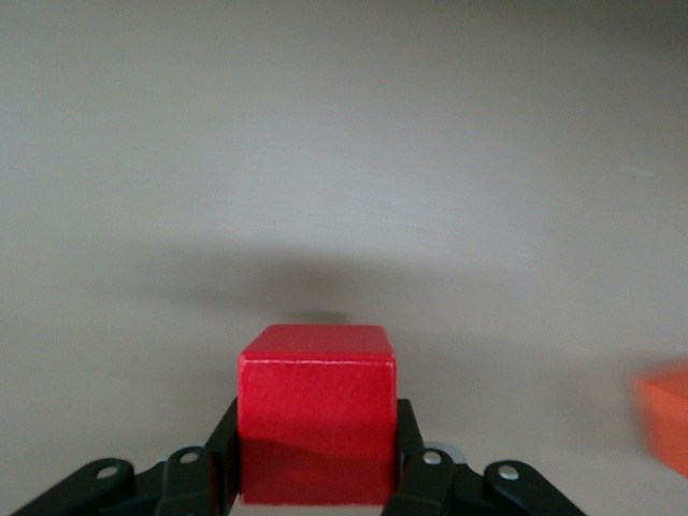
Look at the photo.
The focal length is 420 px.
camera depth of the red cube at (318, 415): 0.131 m
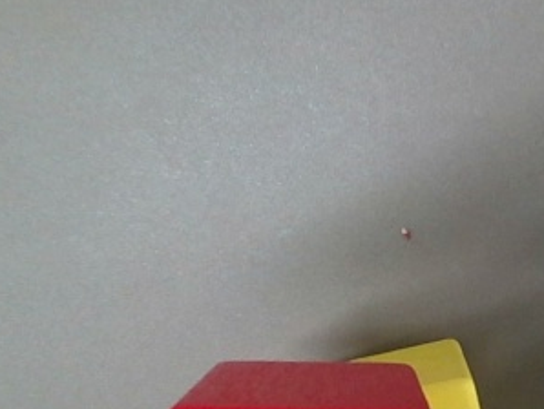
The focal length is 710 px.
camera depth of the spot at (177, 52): 0.245 m
